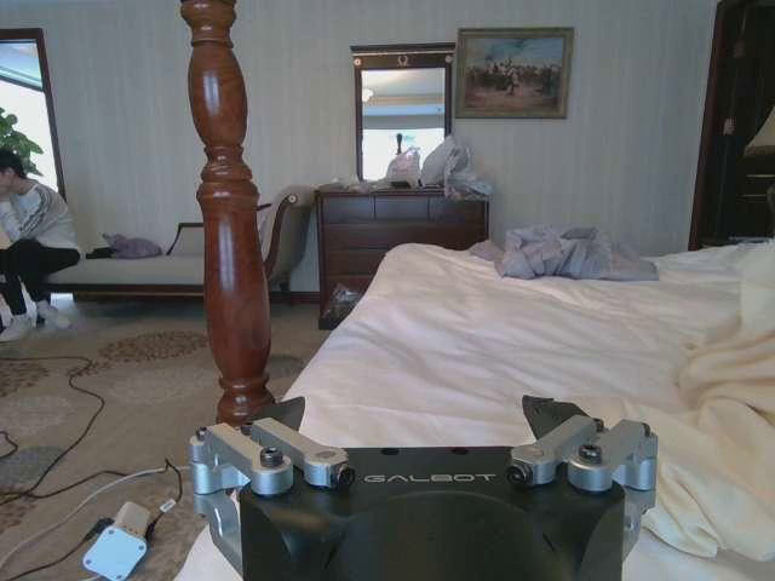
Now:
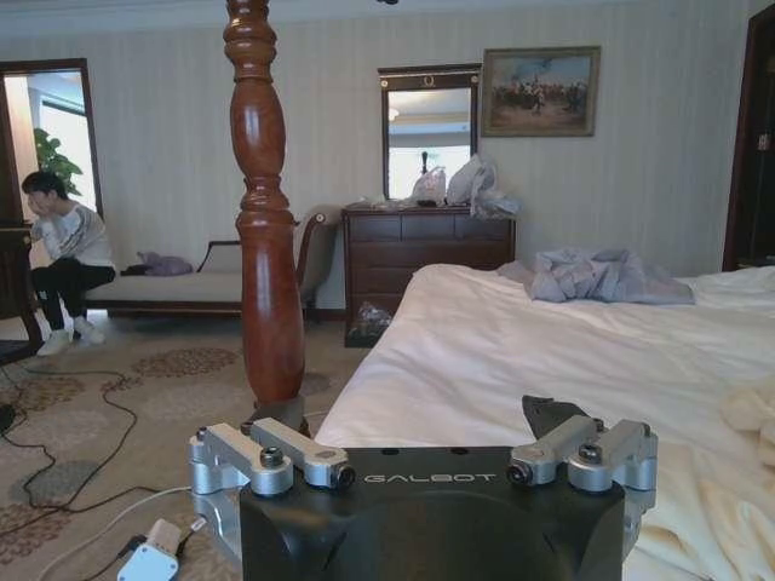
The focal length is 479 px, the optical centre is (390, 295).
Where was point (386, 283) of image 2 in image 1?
[360, 265]
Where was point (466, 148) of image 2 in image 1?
[441, 130]
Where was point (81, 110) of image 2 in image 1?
[39, 85]
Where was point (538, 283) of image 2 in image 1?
[507, 261]
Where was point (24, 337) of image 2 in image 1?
out of view
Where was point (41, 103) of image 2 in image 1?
out of view
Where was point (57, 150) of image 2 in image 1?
[14, 127]
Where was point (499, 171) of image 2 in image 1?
[473, 152]
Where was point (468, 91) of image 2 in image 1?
[442, 71]
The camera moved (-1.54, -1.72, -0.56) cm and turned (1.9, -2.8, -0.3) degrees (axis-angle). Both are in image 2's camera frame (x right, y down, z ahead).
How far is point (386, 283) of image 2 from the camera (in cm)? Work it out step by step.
Match in image 1: (360, 265)
Lens distortion: small
Corrected for the turn = (360, 265) rotated by (-1.9, 2.8, 0.3) degrees = (384, 281)
Parallax in x = 384 - 386 = -2 px, too small to triangulate
Depth by eye ≈ 332.1 cm
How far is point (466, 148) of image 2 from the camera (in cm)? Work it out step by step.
Match in image 1: (441, 130)
Lens distortion: small
Corrected for the turn = (441, 130) rotated by (-1.9, 2.8, 0.3) degrees = (465, 147)
Parallax in x = 465 - 466 = -1 px, too small to triangulate
Depth by eye ≈ 354.0 cm
